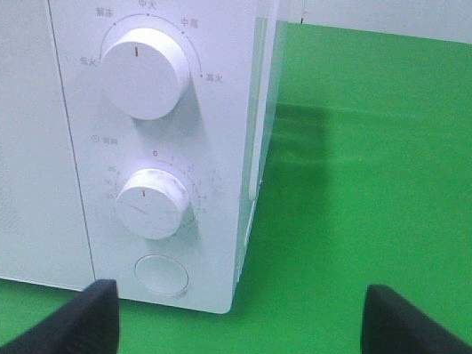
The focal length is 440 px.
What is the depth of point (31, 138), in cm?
24.5
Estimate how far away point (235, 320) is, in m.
0.316
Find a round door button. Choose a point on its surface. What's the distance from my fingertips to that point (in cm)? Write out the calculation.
Where the fingertips would meet: at (245, 312), depth ≈ 12.0 cm
Round door button: at (162, 273), depth ≈ 28.6 cm
Forward = object depth - fingertip depth = 28.6 - 12.0 = 16.6 cm
Right of the fingertips ≈ -5.3 cm
Down from the fingertips ≈ 1.8 cm
Straight-line distance = sqrt(forward^2 + right^2 + down^2) = sqrt(16.6^2 + (-5.3)^2 + 1.8^2) = 17.5 cm
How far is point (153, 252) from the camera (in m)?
0.277
